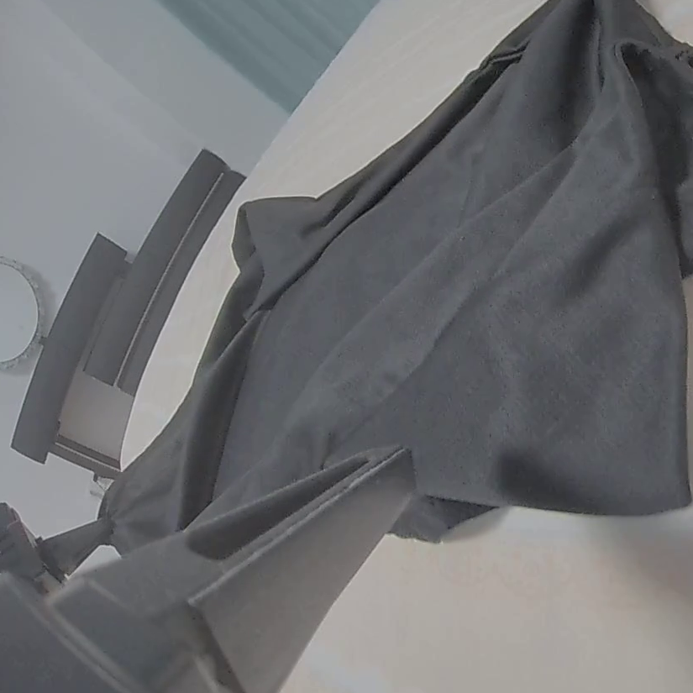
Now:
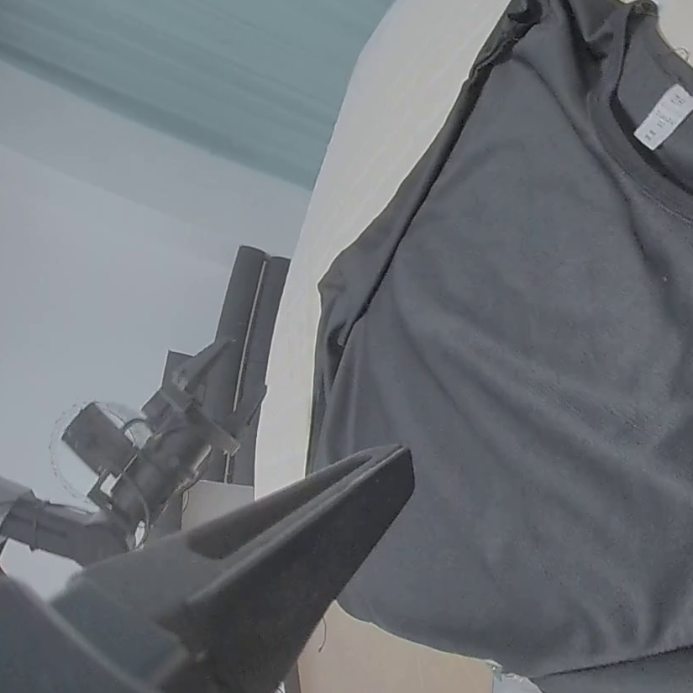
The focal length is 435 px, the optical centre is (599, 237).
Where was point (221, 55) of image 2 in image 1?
out of view
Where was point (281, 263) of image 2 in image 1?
[236, 179]
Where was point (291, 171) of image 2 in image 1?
[277, 90]
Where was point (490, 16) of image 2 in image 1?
[530, 2]
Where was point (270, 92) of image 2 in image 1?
[283, 4]
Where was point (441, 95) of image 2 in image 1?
[442, 75]
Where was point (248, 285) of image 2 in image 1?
[196, 193]
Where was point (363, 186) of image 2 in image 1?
[326, 144]
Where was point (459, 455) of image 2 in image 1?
hidden
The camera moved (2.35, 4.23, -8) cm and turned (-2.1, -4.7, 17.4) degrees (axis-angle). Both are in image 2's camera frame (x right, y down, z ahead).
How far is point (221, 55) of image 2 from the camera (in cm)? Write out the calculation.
Match in image 1: out of view, so can't triangulate
Depth ≈ 145.9 cm
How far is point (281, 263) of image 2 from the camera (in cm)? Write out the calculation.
Match in image 1: (236, 179)
Lens distortion: too large to triangulate
Depth ≈ 205.5 cm
